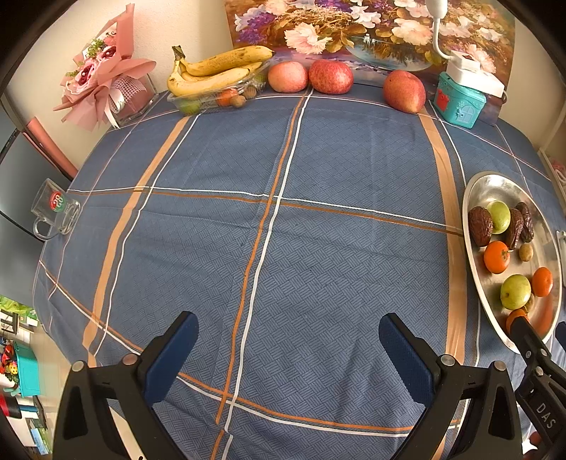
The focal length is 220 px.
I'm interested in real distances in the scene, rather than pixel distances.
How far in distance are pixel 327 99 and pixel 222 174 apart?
21.3 centimetres

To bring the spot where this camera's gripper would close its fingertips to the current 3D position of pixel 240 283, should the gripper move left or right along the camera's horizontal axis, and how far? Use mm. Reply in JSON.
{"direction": "left", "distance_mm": 43}

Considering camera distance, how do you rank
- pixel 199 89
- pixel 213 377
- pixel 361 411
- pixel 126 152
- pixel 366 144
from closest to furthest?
pixel 361 411 → pixel 213 377 → pixel 366 144 → pixel 199 89 → pixel 126 152

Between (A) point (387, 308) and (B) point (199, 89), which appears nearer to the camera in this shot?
(A) point (387, 308)

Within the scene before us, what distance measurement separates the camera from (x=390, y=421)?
12.9cm

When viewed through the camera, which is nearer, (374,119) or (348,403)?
(348,403)

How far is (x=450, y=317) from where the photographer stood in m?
0.157

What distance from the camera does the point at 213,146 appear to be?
0.916 feet

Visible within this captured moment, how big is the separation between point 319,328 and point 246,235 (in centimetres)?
11.3

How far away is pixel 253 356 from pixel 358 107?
0.357 m

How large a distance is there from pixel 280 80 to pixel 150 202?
28.8 cm

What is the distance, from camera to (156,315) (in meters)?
0.195

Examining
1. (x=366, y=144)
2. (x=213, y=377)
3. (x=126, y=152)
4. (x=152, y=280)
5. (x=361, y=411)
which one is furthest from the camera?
(x=126, y=152)

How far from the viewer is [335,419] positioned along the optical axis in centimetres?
13.9

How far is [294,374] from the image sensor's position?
16.0cm

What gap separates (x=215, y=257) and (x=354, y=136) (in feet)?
0.743

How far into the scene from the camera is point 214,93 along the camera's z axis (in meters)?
0.287

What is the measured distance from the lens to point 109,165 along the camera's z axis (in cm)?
33.1

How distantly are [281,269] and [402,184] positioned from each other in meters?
0.165

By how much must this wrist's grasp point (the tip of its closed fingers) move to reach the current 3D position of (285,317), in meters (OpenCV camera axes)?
(0.000, 0.025, 0.050)

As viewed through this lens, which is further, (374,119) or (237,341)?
(374,119)

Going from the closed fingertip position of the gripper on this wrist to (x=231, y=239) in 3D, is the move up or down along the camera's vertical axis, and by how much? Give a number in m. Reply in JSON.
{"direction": "up", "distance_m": 0.044}

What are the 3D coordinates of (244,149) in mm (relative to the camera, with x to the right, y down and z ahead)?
(-55, -131, 265)

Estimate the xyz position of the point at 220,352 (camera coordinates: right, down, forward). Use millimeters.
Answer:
(-60, 94, 174)

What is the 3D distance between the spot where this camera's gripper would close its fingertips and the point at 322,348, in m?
0.067

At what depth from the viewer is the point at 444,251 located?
0.182 m

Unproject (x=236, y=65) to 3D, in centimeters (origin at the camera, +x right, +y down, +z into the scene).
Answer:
(-8.6, -31.8, 27.1)
